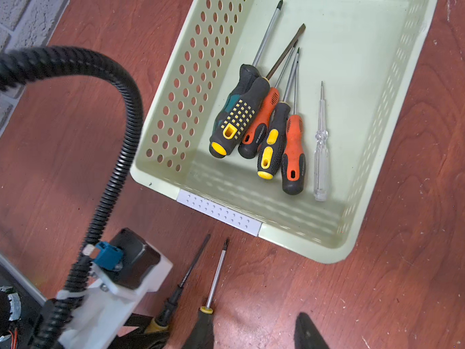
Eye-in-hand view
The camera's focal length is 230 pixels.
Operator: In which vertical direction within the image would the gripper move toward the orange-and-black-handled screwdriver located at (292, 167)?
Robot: Up.
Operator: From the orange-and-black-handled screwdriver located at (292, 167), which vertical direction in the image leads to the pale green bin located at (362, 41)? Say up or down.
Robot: Up.
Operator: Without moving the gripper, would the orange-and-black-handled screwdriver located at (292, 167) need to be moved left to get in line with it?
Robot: Yes.
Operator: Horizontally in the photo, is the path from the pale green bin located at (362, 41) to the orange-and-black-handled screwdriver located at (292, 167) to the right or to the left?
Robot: Left.
